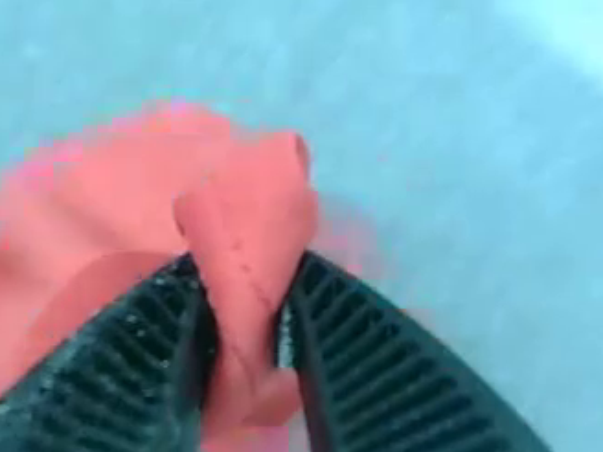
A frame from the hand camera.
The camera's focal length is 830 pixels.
how far between the spot at pixel (x=523, y=193) and the spot at pixel (x=250, y=72)
Report lengths in millimeters.
183
If you stretched a string from the spot at pixel (x=129, y=43) straight to the spot at pixel (x=32, y=81), how long would it be (millimeters)?
54
Please verify whether the lens is less than 900 millimeters from the spot at pixel (x=567, y=184).
yes
Calculate the distance from the spot at pixel (x=567, y=302) to the spot at pixel (x=567, y=184). Report lengths in millimeters.
76
How far into the scene is the spot at pixel (x=250, y=72), counting from the camera (millimeters)?
447
What is the distance between the camera and the spot at pixel (x=567, y=302) (millimeters)?
495
Please tell me the depth of the spot at pixel (x=342, y=215) as seen from the camera. Report lengths in millimeters.
447
What's the z-distance of the spot at pixel (x=523, y=193) from the camera (millimeters)?
504
